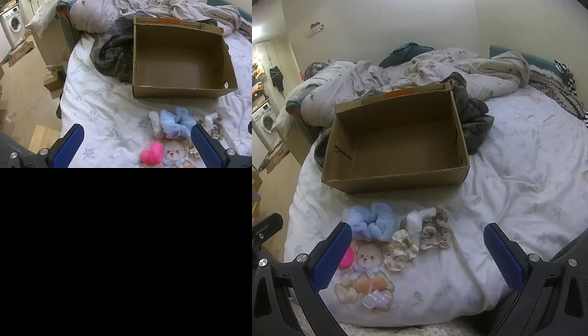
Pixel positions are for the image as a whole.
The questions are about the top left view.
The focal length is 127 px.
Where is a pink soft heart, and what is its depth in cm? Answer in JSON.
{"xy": [152, 153], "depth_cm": 21.6}
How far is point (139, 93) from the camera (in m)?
0.309
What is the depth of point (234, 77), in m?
0.275
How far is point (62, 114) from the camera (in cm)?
30.0
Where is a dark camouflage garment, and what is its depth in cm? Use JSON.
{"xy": [112, 52], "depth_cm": 39.0}
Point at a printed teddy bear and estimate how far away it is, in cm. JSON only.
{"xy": [172, 165], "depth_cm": 22.6}
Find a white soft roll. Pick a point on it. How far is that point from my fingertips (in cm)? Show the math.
Where the fingertips would meet: pixel (137, 120), depth ≈ 13.1 cm
White soft roll: pixel (155, 124), depth ≈ 26.0 cm
Ahead = object depth − fingertip depth = 26.0 − 13.1 = 12.9 cm
Right of the fingertips ≈ 3.9 cm
Down from the fingertips ≈ 4.4 cm
Straight-line distance = √(ahead² + right² + down²) = √(12.9² + 3.9² + 4.4²) = 14.2 cm
